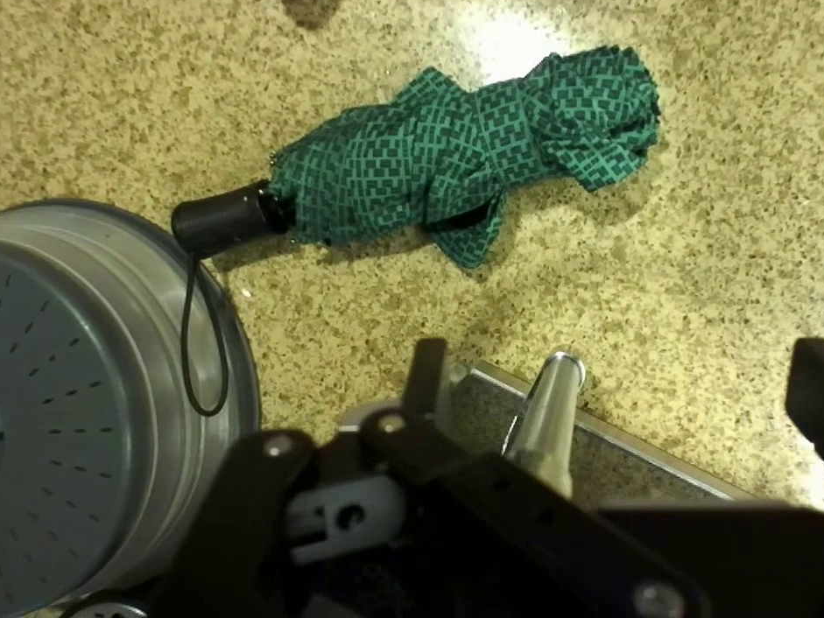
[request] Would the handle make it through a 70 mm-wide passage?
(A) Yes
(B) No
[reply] A
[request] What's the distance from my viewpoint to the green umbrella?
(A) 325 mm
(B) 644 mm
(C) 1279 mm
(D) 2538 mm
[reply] A
